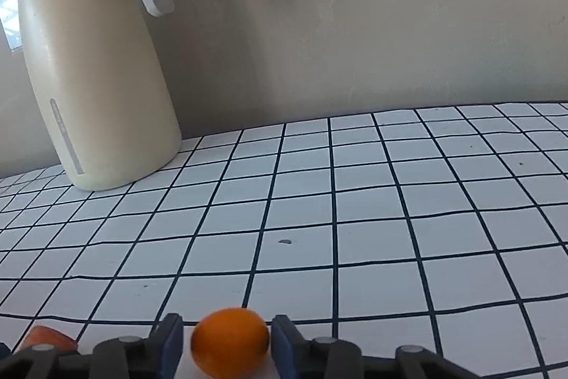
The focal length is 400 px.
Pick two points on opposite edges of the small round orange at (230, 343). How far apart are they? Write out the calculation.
True size ≈ 2.7 cm
Endpoints: (214, 312), (246, 375)
Apparent size = √((246 − 214)² + (375 − 312)²) = 71 px
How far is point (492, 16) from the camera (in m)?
0.317
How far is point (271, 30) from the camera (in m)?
0.394
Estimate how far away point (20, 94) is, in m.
0.504
